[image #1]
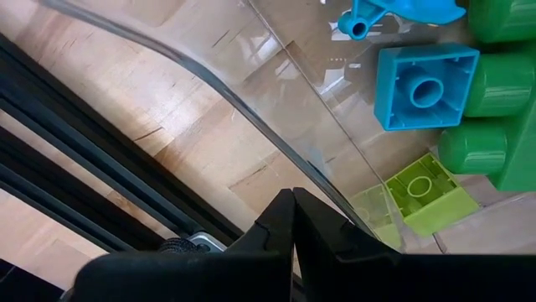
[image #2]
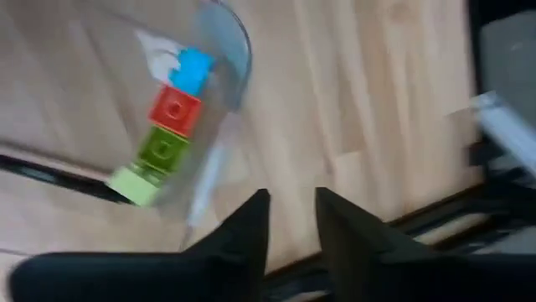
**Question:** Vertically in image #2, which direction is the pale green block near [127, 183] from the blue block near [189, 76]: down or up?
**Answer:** Down.

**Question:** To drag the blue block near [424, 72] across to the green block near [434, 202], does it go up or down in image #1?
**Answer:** Down.

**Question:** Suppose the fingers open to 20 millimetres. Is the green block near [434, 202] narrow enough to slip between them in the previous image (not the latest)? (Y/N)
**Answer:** N.

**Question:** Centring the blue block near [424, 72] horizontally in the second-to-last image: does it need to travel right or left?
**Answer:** Left.

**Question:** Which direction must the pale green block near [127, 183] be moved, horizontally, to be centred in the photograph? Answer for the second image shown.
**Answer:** Right.

